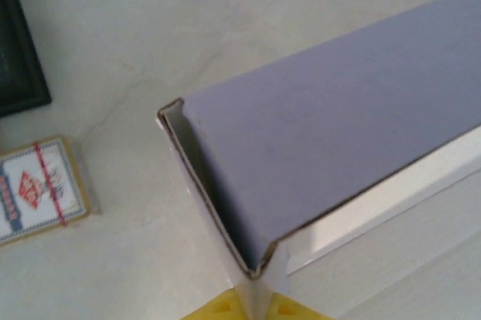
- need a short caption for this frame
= Gripper over a lavender-grey cardboard box
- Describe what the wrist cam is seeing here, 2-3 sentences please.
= A long cardboard box with a lavender-grey face and exposed brown edges runs from the middle of the frame off to the right, with yellow gripper tips at the bottom edge. On the left is part of a small pack with a red diamond design and a red strip, and above it the corner of a black object. Everything is on a pale, faintly marbled surface.
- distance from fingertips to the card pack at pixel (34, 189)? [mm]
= 188
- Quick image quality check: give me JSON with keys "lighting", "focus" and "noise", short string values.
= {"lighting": "soft and fairly even, slightly washed out", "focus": "somewhat soft", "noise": "visible grain"}
